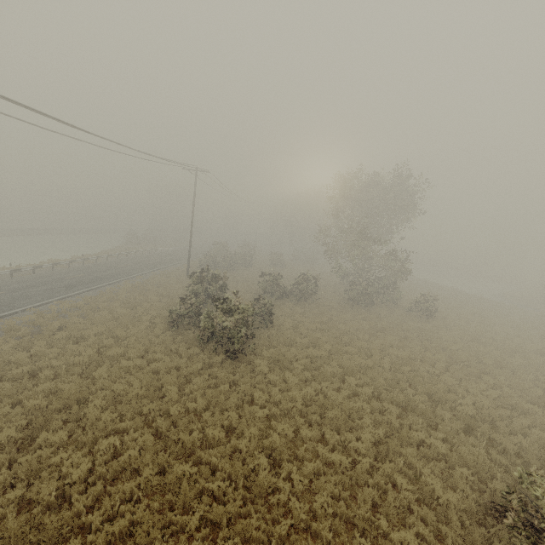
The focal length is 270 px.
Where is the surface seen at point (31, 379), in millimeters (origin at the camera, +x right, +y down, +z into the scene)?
(-10083, 4480, 11422)

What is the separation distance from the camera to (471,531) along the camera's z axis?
21.7ft

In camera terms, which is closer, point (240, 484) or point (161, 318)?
point (240, 484)

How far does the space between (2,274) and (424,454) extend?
113 feet

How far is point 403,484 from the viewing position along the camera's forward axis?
7918 millimetres

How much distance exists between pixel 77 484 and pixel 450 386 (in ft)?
51.6

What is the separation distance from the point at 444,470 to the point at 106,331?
16737 millimetres

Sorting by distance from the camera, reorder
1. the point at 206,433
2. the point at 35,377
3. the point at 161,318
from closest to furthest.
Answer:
the point at 206,433
the point at 35,377
the point at 161,318

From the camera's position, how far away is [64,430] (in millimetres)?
8758

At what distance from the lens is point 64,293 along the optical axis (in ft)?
69.8

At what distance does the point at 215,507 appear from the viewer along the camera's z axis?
6.82 m

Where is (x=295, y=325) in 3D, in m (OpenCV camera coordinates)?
(1.66, 3.78, 19.34)

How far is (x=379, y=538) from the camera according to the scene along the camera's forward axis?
258 inches

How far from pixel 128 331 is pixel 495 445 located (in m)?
18.0

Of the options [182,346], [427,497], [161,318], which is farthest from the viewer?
[161,318]

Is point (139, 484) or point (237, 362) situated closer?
point (139, 484)

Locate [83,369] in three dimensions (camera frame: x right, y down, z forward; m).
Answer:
(-8.65, 4.43, 12.50)

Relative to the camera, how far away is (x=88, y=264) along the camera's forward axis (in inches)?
1275

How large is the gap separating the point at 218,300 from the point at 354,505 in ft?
34.9

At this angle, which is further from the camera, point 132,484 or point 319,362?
point 319,362

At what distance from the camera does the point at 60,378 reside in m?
11.5

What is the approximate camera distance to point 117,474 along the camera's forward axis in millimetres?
7730
